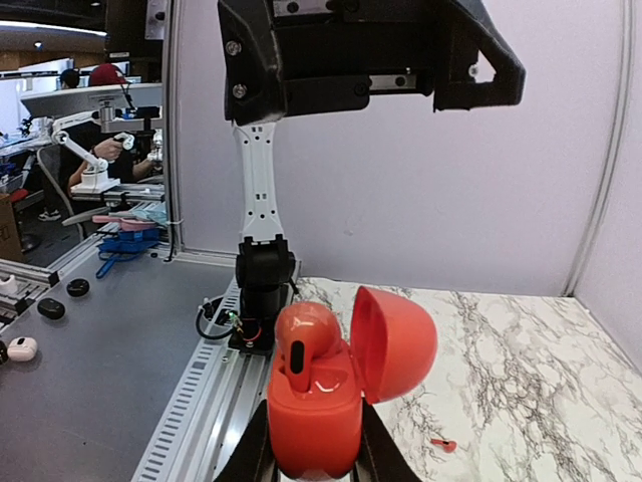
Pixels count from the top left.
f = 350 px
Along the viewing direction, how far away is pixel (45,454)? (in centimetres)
Pixel (45,454) lies at roughly 26.8 cm from the camera.
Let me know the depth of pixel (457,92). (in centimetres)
The range from the camera to pixel (457,92) is 14.6 cm.
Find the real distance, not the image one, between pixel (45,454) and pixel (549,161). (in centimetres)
Going straight from pixel (45,454) to pixel (549,161) covers 104.2 cm.
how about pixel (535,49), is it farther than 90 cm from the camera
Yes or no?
No.
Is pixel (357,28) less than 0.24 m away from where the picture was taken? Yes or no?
Yes.
